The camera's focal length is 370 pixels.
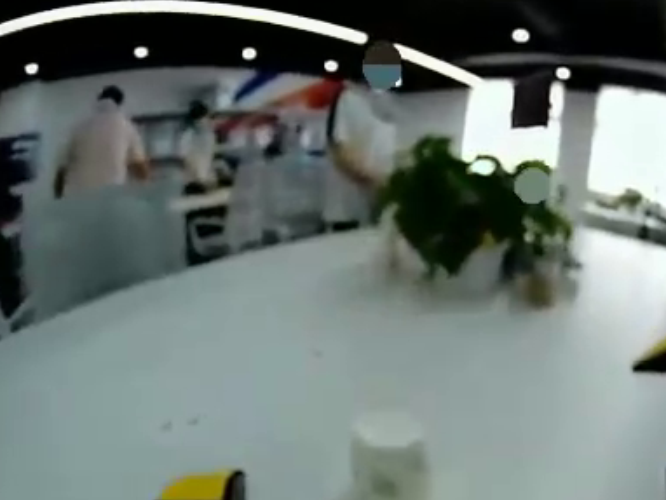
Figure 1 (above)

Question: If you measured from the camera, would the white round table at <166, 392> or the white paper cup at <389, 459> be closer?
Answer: Measured from the camera, the closer of the white round table at <166, 392> and the white paper cup at <389, 459> is the white paper cup.

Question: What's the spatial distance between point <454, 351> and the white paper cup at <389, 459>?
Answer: Measured in 3D, the distance from point <454, 351> to the white paper cup at <389, 459> is 0.302 meters.

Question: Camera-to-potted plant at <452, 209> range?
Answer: In this image, the depth of the potted plant at <452, 209> is roughly 0.605 meters.

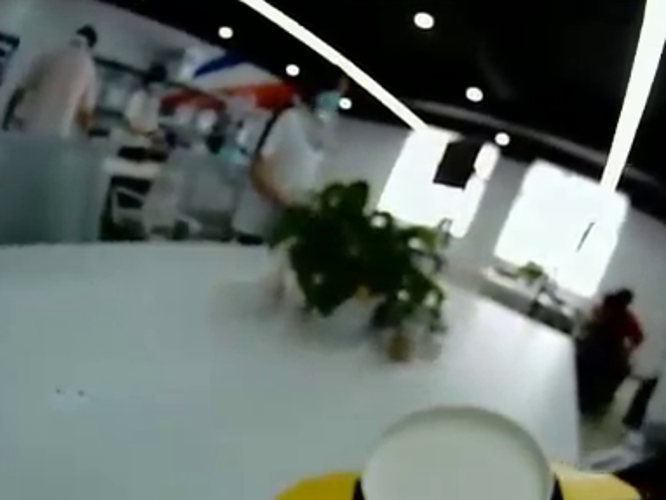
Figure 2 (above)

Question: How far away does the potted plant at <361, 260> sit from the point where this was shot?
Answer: The camera sees the potted plant at <361, 260> at a depth of 0.705 meters.

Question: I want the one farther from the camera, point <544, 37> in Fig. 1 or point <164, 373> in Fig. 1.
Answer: Of point <544, 37> in Fig. 1 and point <164, 373> in Fig. 1, the one farther from the camera is point <544, 37> in Fig. 1.

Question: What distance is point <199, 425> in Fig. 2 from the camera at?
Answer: The range from the camera to point <199, 425> in Fig. 2 is 0.396 meters.

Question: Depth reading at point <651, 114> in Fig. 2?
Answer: The distance between the lens and point <651, 114> in Fig. 2 is 2.390 meters.

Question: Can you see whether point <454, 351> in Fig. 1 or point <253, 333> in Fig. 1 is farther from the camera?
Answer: From the camera's viewpoint, the farther of point <454, 351> in Fig. 1 and point <253, 333> in Fig. 1 is point <253, 333> in Fig. 1.

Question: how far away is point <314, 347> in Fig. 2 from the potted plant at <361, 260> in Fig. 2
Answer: From the potted plant at <361, 260> in Fig. 2 to point <314, 347> in Fig. 2 it is 0.191 meters.

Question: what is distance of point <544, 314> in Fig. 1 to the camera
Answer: Point <544, 314> in Fig. 1 has a depth from the camera of 0.582 meters.

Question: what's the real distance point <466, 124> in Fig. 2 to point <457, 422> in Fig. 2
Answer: The 3D distance between point <466, 124> in Fig. 2 and point <457, 422> in Fig. 2 comes to 5.814 meters.

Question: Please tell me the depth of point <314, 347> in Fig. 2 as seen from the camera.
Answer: Measured from the camera, point <314, 347> in Fig. 2 is 0.707 meters away.

